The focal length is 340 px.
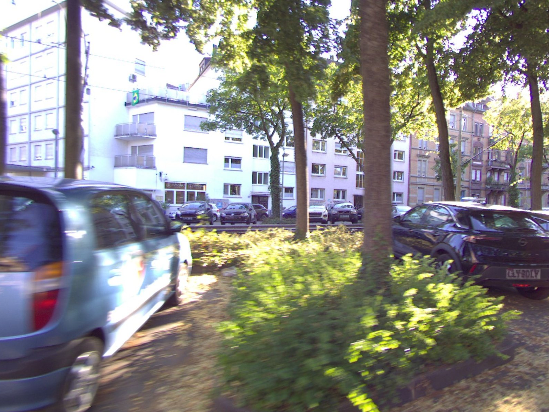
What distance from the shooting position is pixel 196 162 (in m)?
33.6

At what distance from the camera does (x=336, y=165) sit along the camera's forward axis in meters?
44.9

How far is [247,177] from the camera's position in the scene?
3606 centimetres

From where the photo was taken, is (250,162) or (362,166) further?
(250,162)

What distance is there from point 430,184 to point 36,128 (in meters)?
49.0

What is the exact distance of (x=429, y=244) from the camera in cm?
598

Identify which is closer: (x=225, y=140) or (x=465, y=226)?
(x=465, y=226)

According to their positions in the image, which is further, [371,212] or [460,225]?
[460,225]

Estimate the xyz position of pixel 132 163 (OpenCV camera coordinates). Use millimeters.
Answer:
(-12959, -3724, 31092)

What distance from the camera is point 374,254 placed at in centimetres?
334

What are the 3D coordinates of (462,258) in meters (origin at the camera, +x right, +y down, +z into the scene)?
(2.90, 0.78, 5.16)

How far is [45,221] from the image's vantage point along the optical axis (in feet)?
6.68

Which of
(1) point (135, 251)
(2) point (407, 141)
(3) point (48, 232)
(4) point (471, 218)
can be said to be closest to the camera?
(3) point (48, 232)

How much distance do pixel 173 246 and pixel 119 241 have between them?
3.75ft

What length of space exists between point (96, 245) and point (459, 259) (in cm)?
494

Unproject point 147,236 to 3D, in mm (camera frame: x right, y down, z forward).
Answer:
(-1335, 311, 3556)

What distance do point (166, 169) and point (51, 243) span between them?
3177 centimetres

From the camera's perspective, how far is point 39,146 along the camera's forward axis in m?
34.6

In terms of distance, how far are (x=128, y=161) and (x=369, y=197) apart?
34.6m

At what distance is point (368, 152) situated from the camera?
10.9ft

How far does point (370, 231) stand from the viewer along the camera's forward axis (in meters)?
3.35

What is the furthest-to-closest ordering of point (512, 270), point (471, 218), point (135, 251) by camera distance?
point (471, 218) > point (512, 270) > point (135, 251)

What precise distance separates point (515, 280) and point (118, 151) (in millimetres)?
34449
